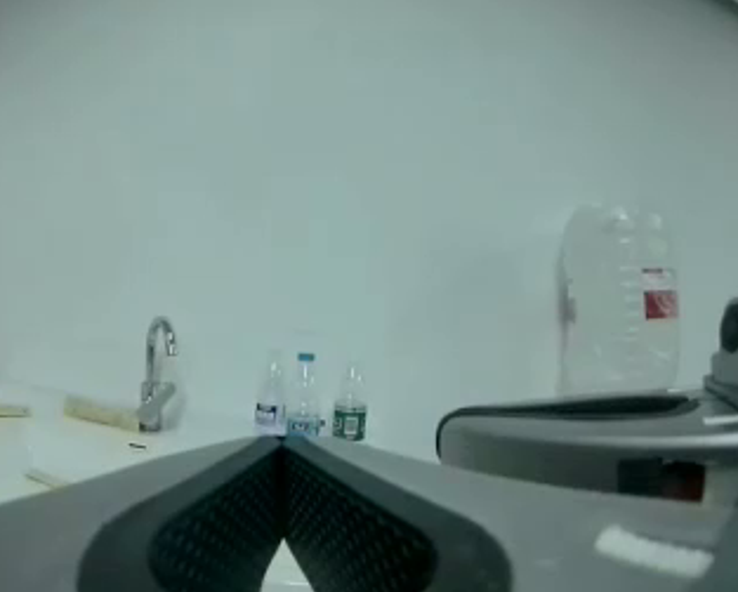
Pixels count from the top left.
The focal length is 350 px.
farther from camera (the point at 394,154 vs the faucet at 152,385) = the point at 394,154
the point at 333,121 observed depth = 34.1 inches
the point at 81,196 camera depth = 29.5 inches
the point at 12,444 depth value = 20.2 inches
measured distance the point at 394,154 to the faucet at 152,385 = 32.0 inches
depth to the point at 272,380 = 28.6 inches
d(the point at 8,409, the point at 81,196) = 23.9 inches
